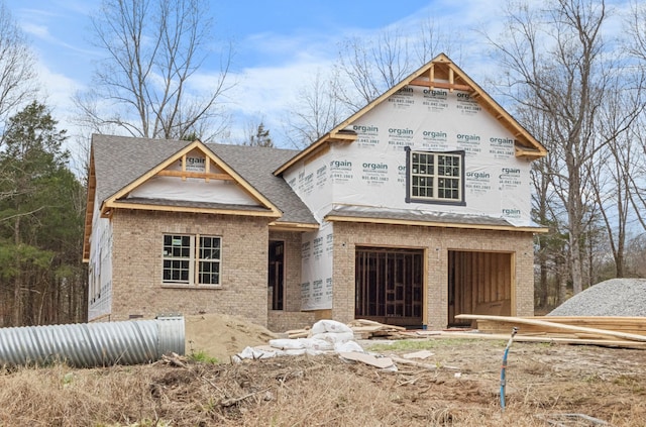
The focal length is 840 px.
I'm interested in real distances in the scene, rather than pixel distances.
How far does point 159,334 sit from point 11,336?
2.29 m

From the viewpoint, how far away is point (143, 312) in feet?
74.3

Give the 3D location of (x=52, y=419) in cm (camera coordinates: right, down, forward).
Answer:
(-294, 224, 918)

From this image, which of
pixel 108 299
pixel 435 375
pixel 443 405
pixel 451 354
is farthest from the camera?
pixel 108 299

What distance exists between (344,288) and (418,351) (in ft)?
32.0

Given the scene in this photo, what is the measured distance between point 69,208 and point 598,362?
1233 inches

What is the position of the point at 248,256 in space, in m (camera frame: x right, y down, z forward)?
(-2.10, 1.23, 23.91)

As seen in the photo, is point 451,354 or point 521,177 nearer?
point 451,354

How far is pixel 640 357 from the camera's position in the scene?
14070mm

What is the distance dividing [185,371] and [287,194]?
58.4 feet

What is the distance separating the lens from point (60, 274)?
3762cm

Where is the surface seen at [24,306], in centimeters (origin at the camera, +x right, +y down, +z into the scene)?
(-1474, 459, 4172)

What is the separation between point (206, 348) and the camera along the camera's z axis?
51.2 feet

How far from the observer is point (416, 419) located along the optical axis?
8.93m

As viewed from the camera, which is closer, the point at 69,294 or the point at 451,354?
the point at 451,354

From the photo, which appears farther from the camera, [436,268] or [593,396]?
[436,268]

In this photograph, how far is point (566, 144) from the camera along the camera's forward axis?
35594 millimetres

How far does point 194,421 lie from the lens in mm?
8961

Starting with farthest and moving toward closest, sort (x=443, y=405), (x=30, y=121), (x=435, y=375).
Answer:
(x=30, y=121) → (x=435, y=375) → (x=443, y=405)

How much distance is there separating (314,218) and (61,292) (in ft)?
70.7

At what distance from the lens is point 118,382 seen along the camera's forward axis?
33.9ft

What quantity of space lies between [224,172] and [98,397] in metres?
14.6

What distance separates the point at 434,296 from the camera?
82.7 feet
